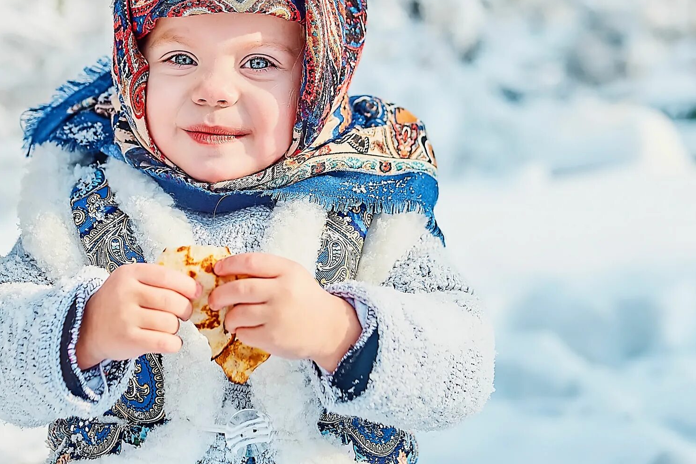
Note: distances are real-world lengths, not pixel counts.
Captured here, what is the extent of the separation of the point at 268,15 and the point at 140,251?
1.35ft

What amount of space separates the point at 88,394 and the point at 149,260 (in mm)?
218

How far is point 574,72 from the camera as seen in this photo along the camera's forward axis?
2520 centimetres

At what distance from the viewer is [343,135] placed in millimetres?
1624

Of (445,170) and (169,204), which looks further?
(445,170)

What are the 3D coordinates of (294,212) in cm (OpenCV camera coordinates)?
(-8, -3, 158)

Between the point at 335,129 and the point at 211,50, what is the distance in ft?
0.76

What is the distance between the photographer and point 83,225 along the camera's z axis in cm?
161

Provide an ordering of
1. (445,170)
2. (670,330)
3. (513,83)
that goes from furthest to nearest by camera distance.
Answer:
(513,83) → (445,170) → (670,330)

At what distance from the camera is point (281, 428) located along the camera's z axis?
1.55m

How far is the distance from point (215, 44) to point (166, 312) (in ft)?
1.41

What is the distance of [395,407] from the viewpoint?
147 cm

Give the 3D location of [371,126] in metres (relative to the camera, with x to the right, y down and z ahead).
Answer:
(0.04, -0.17, 1.67)

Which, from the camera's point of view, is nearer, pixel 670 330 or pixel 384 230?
pixel 384 230

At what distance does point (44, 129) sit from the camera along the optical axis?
5.48 feet

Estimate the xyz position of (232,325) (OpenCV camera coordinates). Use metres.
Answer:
(-0.16, 0.12, 1.39)

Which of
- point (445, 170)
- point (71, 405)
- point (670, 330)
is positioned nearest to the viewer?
point (71, 405)

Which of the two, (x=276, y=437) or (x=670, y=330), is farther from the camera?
(x=670, y=330)

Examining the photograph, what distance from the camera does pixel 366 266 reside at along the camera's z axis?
1.61 meters

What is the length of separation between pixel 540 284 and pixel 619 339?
0.63 metres

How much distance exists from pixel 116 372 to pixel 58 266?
20 cm

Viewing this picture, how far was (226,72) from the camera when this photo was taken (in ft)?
5.01

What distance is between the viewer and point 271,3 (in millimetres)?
1542
